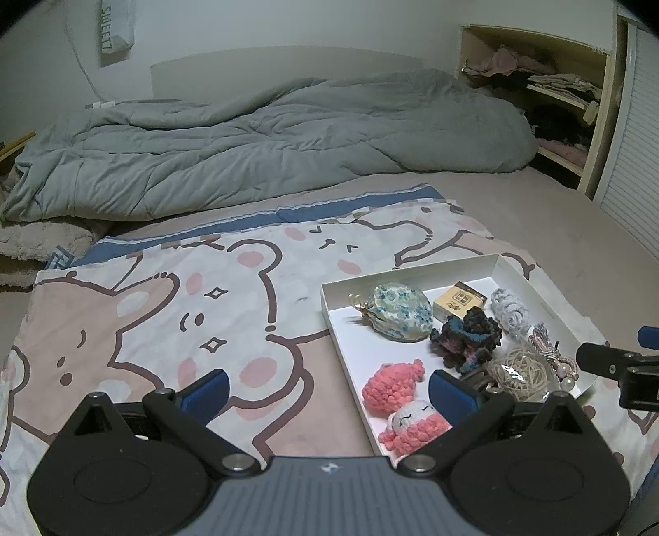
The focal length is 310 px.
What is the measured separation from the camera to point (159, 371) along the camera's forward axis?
35.0 centimetres

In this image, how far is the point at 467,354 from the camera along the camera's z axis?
0.33 meters

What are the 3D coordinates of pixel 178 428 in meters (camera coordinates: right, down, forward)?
(-0.041, 0.034, 0.071)

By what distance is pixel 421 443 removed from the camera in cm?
25.2

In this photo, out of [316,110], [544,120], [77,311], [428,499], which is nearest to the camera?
[428,499]

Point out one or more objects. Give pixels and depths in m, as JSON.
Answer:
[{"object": "rumpled grey duvet", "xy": [255, 144], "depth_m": 0.726}, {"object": "yellow carton", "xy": [458, 302], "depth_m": 0.405}, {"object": "white shallow box", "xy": [408, 277], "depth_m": 0.437}, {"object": "cartoon bear cloth", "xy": [165, 305], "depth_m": 0.432}, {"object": "floral pouch", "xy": [398, 311], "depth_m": 0.386}]

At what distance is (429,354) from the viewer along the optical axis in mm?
374

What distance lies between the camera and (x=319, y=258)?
20.54 inches

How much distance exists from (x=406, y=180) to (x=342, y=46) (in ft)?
2.38

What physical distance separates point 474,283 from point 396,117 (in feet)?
2.37

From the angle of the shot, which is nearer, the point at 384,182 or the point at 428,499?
the point at 428,499

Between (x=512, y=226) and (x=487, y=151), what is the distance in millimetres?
406

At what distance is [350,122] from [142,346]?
78.2 centimetres

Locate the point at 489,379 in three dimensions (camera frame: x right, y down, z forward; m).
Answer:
(0.176, 0.085, 0.296)

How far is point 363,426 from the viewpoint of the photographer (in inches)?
12.14

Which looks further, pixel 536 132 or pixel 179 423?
pixel 536 132

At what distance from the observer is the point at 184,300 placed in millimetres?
440

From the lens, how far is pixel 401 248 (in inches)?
21.47
